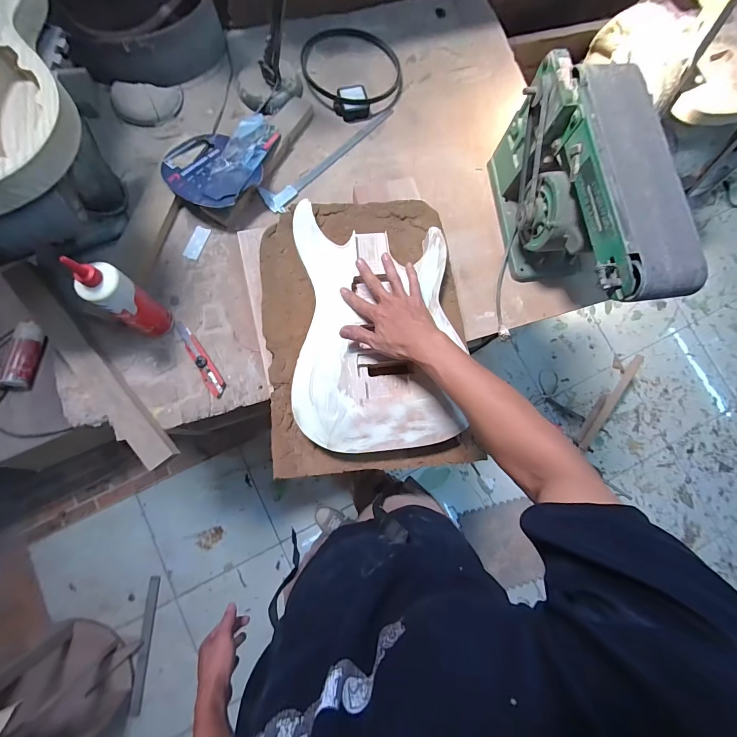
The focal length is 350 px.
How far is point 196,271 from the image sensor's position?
0.74m

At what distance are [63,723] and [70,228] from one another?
1.46 metres

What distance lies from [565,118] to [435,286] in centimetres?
34.1

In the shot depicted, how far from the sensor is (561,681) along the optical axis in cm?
17.9

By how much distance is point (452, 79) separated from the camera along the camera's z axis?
86.0cm

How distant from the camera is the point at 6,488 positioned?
3.957 ft

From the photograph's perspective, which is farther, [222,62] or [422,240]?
[222,62]

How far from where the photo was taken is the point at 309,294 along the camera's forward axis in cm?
63.3

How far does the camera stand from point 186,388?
2.279 ft

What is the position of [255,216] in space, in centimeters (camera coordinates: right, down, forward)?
(-24.7, -33.3, 77.3)

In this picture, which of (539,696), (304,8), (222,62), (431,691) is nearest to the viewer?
(539,696)

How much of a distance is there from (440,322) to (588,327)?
1.25 meters

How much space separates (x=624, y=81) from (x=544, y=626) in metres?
0.77

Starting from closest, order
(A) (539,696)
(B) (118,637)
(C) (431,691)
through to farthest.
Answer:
(A) (539,696) → (C) (431,691) → (B) (118,637)

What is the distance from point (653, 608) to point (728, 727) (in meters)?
0.06

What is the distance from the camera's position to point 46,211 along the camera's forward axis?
47.9cm

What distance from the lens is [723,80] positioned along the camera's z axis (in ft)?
3.08

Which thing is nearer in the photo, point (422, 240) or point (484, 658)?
point (484, 658)

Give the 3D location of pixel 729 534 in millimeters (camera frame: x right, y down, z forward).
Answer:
(1515, 694, 1480)

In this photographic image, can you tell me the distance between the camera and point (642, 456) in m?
1.46

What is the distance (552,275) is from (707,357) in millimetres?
1348

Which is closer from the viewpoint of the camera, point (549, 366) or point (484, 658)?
point (484, 658)

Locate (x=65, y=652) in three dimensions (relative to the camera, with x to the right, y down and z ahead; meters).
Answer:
(-0.976, 0.916, 1.137)
